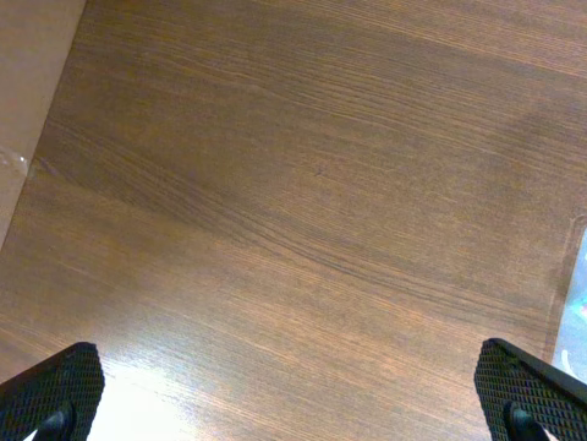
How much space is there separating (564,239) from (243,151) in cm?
34.7

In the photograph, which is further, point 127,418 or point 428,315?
point 127,418

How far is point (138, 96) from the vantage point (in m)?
0.490

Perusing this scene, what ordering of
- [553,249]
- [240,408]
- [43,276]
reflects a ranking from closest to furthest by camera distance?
[553,249] → [240,408] → [43,276]

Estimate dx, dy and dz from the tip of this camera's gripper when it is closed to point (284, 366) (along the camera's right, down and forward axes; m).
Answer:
(-0.009, 0.125, 0.336)

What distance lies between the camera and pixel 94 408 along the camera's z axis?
93 millimetres

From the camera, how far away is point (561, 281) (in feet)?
1.276

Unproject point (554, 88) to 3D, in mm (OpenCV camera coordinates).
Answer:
(268, -135, 404)

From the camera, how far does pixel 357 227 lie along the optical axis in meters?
0.429

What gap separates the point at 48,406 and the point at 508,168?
17.11 inches

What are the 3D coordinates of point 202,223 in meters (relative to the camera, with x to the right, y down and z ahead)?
(-0.106, 0.004, 0.461)

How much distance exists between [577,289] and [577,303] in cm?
1.4

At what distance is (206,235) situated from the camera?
45.9 cm

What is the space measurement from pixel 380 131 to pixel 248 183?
0.516 feet

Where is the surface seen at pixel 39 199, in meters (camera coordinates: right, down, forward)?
(-0.325, -0.027, 0.504)

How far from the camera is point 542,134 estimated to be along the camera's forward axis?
0.403m

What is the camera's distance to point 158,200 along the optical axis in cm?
47.3

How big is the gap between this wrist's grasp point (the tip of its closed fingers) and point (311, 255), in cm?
34.1

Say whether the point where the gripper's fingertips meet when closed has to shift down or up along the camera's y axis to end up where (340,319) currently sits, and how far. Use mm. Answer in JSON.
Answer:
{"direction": "down", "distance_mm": 71}

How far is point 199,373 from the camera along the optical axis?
0.447m

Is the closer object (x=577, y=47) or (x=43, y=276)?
(x=577, y=47)

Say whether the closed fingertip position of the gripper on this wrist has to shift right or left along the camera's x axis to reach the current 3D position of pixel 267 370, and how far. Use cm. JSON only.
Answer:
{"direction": "left", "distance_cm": 2.8}

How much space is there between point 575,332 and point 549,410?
1.180ft

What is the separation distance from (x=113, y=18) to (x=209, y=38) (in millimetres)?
138

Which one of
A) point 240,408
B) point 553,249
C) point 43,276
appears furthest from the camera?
point 43,276

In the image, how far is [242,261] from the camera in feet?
1.471

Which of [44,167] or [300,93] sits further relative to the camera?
[44,167]
